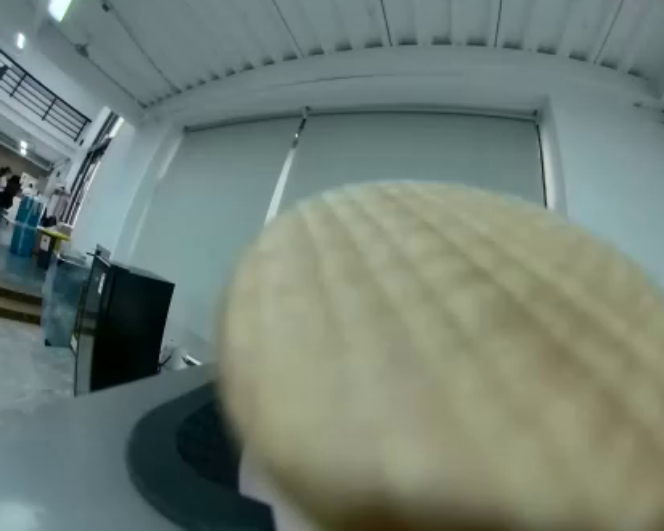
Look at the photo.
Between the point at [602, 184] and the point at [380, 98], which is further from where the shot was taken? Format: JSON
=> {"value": "point at [380, 98]"}
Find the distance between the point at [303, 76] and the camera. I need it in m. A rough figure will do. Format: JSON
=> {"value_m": 1.6}
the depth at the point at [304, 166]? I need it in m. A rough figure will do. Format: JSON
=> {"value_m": 1.7}
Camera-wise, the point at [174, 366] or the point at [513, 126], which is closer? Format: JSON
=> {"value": "point at [513, 126]"}
